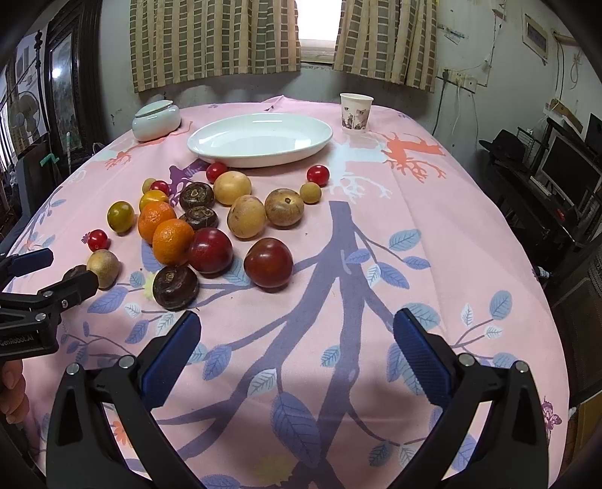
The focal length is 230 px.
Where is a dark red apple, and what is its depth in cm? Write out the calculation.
Location: (268, 260)
Edges: (252, 246), (287, 281)
Span in pixels = √((287 - 252)² + (281 - 246)²) = 49 px
Real span ≈ 3.9 cm
Depth = focal length × real span / span in pixels = 230 × 3.9 / 49 = 18.3 cm
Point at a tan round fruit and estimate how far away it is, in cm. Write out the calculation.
Location: (247, 213)
Edges: (246, 195), (246, 238)
Span in pixels = 238 - 195 = 43 px
Real span ≈ 4.1 cm
Depth = focal length × real span / span in pixels = 230 × 4.1 / 43 = 21.9 cm
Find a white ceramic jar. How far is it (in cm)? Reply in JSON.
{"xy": [160, 117], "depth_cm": 42.9}
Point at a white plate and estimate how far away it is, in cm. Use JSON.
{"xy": [251, 140], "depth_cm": 40.3}
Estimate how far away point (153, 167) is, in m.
0.34
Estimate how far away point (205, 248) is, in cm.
17.8
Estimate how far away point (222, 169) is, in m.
0.29
